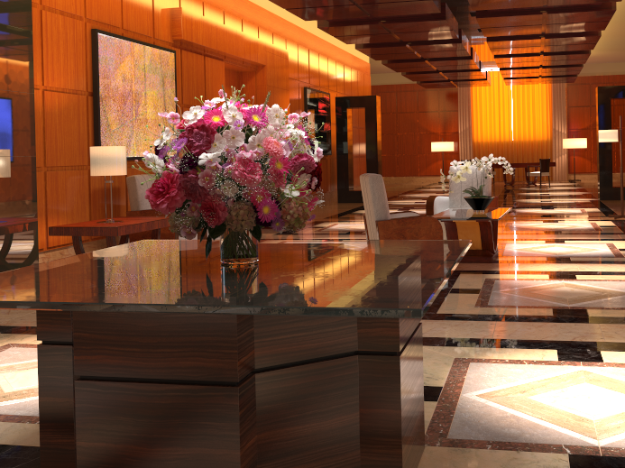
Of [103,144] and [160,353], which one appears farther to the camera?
[103,144]

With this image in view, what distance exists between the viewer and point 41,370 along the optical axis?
9.76 ft

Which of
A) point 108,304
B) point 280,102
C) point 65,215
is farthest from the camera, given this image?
point 280,102

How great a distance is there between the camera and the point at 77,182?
8.57m

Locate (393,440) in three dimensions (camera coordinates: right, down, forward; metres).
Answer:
(0.26, 0.66, 2.64)

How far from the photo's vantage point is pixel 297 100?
53.1 ft

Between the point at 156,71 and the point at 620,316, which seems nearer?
the point at 620,316

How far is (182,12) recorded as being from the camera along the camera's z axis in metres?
10.6

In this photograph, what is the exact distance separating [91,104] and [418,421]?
267 inches

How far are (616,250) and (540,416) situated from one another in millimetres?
5886

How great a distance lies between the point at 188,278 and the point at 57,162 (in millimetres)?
6016

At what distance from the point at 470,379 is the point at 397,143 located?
26281 millimetres

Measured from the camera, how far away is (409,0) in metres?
10.9

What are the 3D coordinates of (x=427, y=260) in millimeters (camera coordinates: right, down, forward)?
(423, 95, 2925)

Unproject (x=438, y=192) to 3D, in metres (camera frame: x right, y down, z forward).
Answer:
(3.57, -1.17, 22.45)

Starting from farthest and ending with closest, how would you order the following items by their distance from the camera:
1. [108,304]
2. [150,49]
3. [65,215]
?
[150,49], [65,215], [108,304]

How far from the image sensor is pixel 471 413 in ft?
11.6

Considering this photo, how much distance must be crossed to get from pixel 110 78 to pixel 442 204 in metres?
4.25

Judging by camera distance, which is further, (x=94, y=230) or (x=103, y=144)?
(x=103, y=144)

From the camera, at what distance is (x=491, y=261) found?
8.08m

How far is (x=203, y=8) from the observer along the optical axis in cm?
1165

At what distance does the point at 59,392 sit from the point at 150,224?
4.99 metres

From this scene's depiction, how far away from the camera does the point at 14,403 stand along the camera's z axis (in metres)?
3.95
